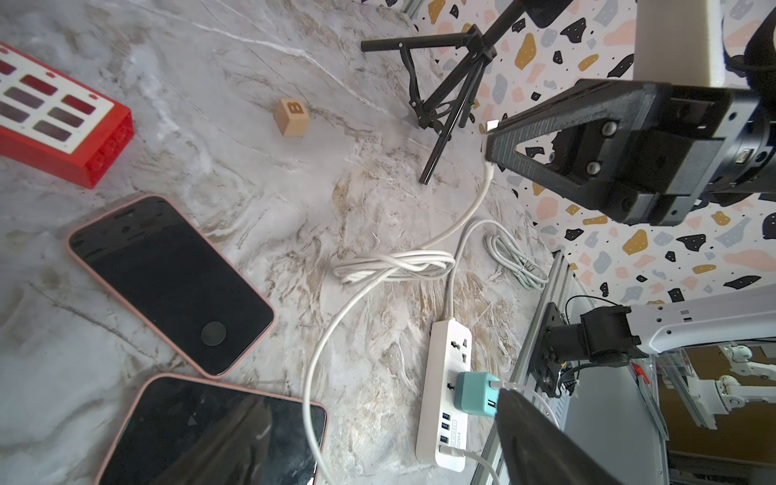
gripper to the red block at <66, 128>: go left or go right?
It's left for the red block at <66, 128>.
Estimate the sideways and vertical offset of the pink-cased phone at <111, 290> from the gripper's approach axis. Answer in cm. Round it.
You'd move 20 cm left and 3 cm down.
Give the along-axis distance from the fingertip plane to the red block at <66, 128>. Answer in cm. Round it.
15 cm forward.
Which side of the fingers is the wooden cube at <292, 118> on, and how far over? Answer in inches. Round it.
About 4 in left.
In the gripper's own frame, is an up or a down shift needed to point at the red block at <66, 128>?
Go up.
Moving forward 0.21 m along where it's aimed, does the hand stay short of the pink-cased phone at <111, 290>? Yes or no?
No.
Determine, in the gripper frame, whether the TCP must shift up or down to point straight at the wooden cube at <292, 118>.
Move up.
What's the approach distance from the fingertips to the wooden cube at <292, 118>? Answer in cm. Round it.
Around 30 cm forward.
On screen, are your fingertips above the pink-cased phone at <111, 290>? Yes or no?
No.
